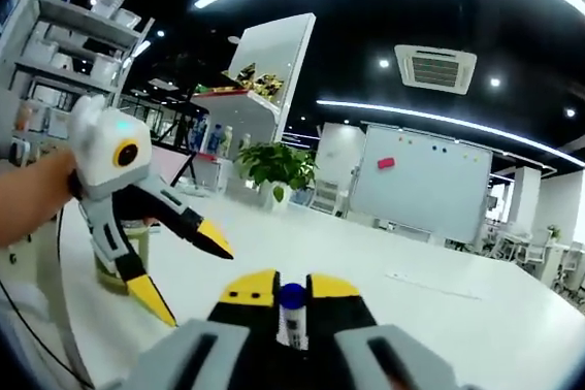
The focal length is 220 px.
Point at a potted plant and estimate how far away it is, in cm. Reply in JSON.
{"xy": [281, 168], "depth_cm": 92.6}
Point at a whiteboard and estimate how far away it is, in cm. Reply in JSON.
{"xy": [432, 193], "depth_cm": 114.0}
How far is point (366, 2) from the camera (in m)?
1.925
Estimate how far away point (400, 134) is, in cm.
128.4
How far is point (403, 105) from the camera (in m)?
3.936
